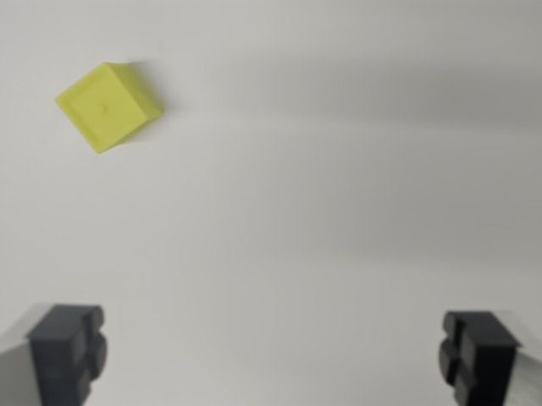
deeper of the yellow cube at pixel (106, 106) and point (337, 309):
point (337, 309)
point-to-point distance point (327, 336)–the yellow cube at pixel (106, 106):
31.6 cm
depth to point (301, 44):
38.7 cm
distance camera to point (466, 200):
42.3 cm
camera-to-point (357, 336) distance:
46.3 cm
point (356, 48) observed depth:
38.8 cm
